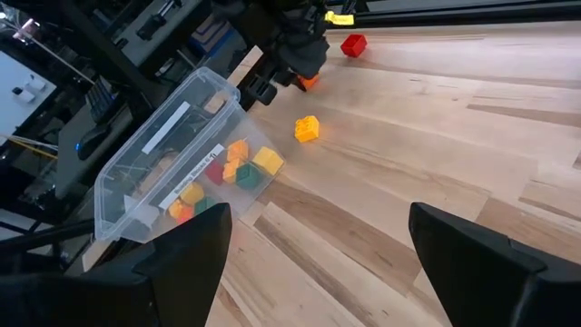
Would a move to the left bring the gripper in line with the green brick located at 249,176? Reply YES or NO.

YES

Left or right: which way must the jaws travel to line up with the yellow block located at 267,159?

left

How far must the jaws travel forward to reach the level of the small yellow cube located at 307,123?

35.7 cm

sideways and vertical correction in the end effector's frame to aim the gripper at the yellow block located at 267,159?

5.3 cm left, then 9.1 cm down

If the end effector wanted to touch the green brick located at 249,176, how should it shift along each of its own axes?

7.9 cm left, then 11.3 cm down, then 30.0 cm forward

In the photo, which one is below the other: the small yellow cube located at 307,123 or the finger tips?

the finger tips

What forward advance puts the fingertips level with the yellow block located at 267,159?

31.3 cm

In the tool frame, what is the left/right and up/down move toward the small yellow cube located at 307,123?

0.6 cm right, then 4.8 cm down

